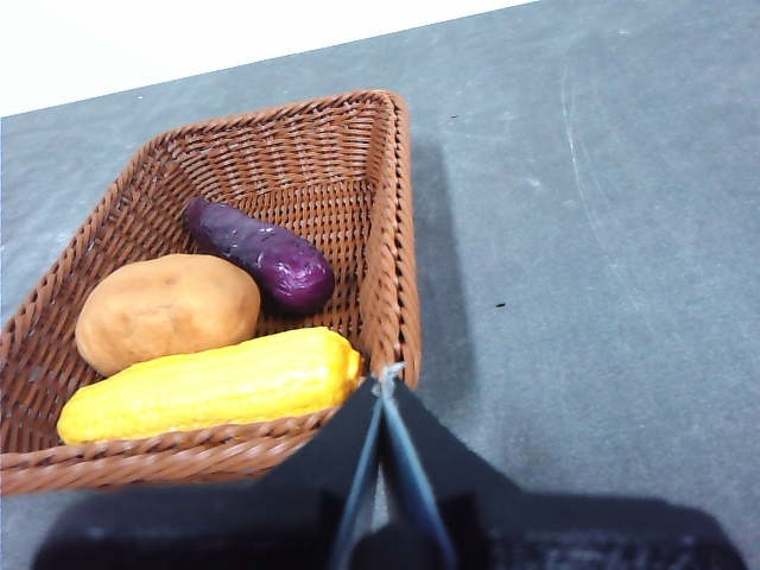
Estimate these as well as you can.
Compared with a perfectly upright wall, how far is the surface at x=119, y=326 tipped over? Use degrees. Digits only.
40
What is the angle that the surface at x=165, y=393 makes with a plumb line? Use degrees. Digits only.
78
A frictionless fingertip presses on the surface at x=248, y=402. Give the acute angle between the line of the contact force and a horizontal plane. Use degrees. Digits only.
52
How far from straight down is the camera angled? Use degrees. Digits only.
49
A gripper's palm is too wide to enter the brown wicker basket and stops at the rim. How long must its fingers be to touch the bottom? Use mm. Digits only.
52
